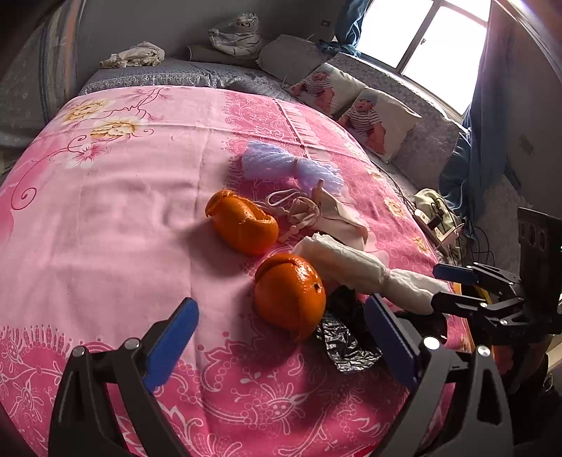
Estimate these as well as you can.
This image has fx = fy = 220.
Ignore everything else; how wide is the orange peels?
Close to 0.067 m.

What is the true 3D distance from the orange peels at (x=242, y=225) to the pink floral bedspread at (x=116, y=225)?
~0.118 m

Depth reading at the pink floral bedspread?
Looks like 0.151 m.

